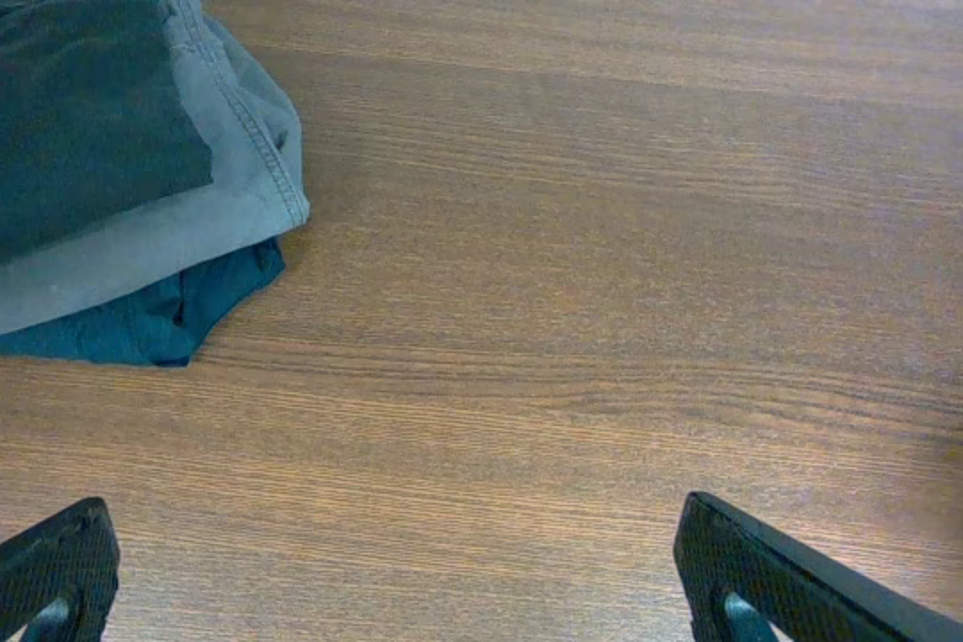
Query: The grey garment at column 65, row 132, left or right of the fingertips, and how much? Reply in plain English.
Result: The left-right offset of the grey garment at column 65, row 132 with respect to the end effector is 6.9 in to the left.
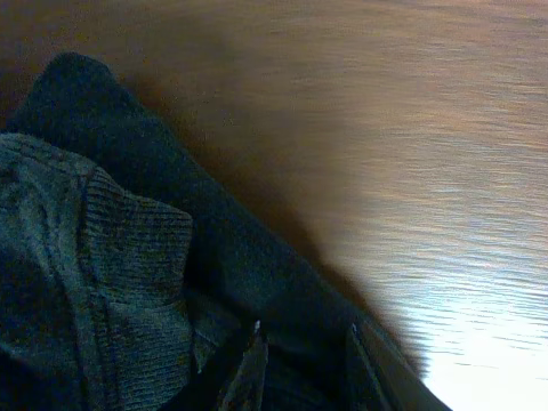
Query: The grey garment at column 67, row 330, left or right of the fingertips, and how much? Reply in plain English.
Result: The left-right offset of the grey garment at column 67, row 330 with respect to the end effector is 2.3 in to the left.
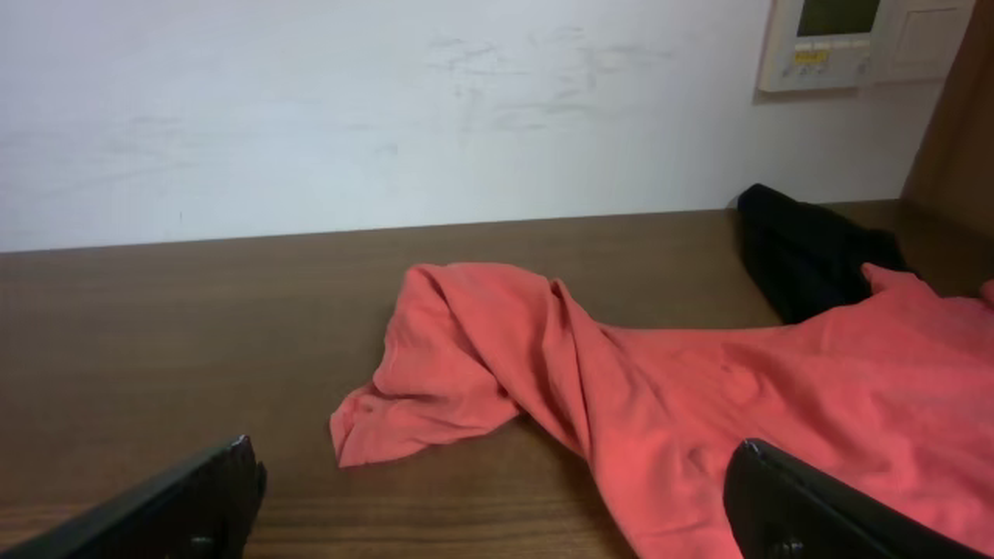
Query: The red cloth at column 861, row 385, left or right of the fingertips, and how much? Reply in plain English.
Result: The left-right offset of the red cloth at column 861, row 385 with respect to the end effector is 8.8 in to the right.
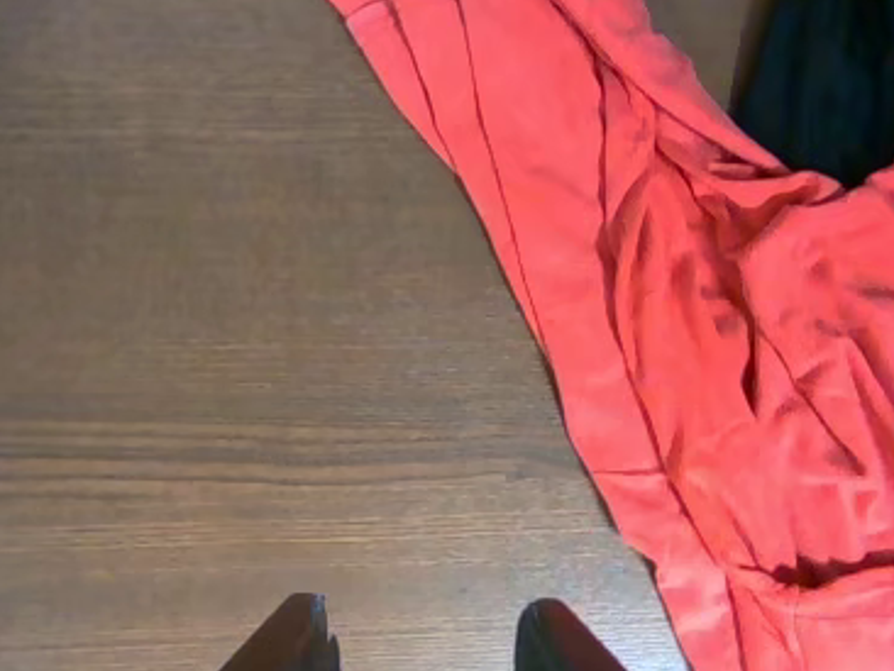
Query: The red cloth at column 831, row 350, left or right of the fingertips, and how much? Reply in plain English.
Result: The left-right offset of the red cloth at column 831, row 350 with respect to the end effector is 8.1 in to the right.
